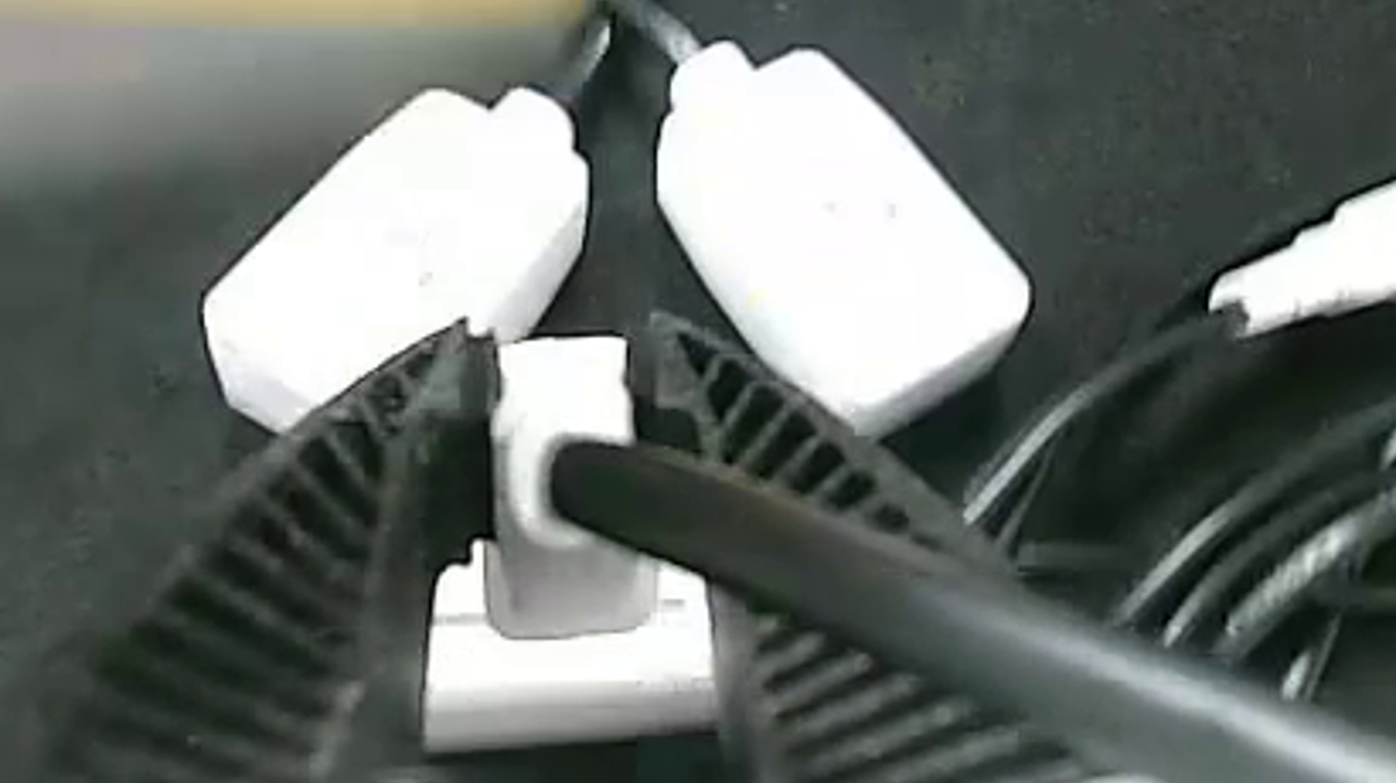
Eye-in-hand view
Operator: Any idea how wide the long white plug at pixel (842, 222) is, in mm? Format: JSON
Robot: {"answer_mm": 34}
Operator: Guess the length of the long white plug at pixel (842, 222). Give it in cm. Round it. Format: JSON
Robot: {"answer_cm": 6}
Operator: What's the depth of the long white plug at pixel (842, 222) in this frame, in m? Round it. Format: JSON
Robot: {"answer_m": 0.20}
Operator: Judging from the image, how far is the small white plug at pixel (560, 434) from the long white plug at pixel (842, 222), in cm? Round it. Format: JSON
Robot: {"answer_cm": 9}
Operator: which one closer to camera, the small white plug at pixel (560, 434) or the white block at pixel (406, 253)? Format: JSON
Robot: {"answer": "small white plug"}
